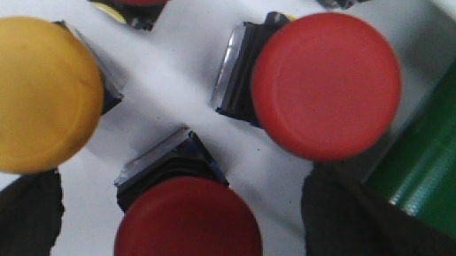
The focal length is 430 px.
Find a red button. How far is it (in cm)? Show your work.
Location: (189, 252)
Edge pixels: (114, 251), (261, 251)
Size in pixels = 261 − 114 = 147 px
Real size ≈ 3.7 cm
Distance from the camera = focal length × real size ÷ size in pixels = 430 × 3.7 ÷ 147 = 10.8 cm
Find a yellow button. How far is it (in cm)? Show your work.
Location: (21, 88)
Edge pixels: (1, 170), (39, 20)
Size in pixels = √((39 − 1)² + (170 − 20)²) = 155 px
Real size ≈ 3.7 cm
Distance from the camera = focal length × real size ÷ size in pixels = 430 × 3.7 ÷ 155 = 10.3 cm
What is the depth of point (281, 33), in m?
0.110
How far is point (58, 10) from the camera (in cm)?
17.4
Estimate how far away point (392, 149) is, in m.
0.130
